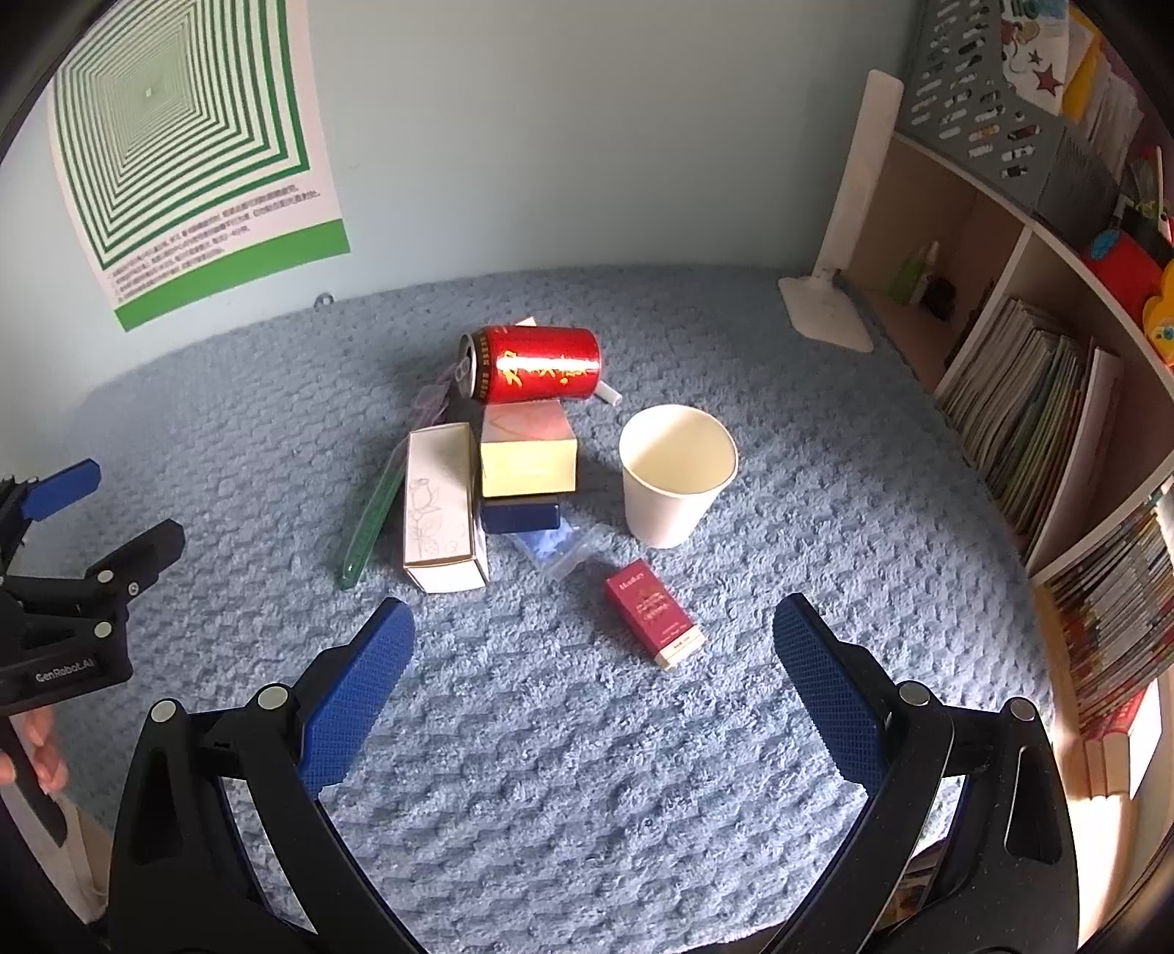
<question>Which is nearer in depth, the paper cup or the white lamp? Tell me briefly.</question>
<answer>The paper cup is the nearer one.</answer>
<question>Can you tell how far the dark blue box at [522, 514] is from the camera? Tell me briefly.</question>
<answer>The depth is 11.9in.</answer>
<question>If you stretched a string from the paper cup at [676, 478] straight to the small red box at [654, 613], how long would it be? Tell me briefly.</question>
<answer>Roughly 4.1in.</answer>
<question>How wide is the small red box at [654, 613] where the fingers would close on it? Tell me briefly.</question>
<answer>About 1.4in across.</answer>
